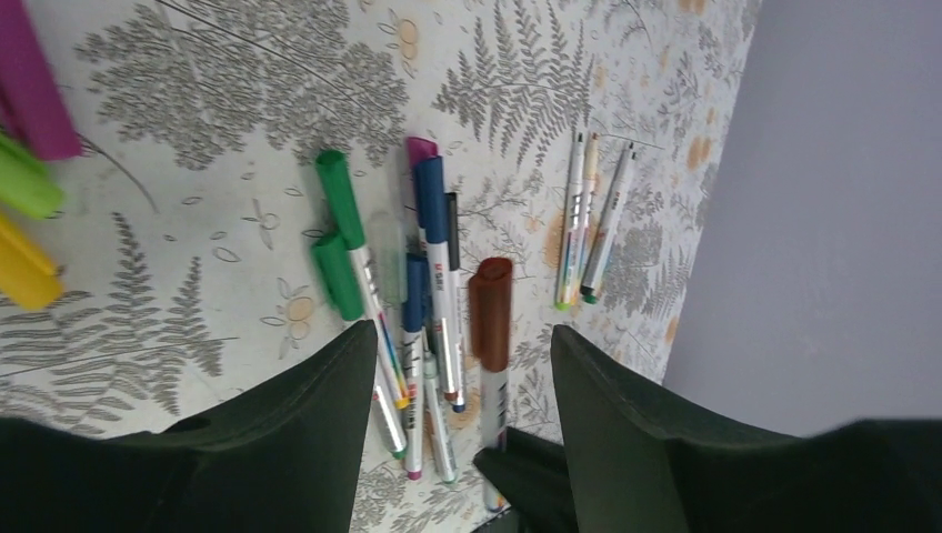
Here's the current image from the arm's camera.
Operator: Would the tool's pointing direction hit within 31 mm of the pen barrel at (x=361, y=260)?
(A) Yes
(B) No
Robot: B
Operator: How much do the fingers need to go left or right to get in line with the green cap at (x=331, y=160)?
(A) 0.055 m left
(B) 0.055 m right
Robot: A
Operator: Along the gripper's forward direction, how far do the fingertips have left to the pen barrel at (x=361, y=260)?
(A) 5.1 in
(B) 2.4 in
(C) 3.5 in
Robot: B
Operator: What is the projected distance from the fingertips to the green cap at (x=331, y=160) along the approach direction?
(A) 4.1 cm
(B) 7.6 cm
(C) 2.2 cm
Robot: B
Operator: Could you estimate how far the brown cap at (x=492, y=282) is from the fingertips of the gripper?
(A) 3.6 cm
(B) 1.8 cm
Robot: B
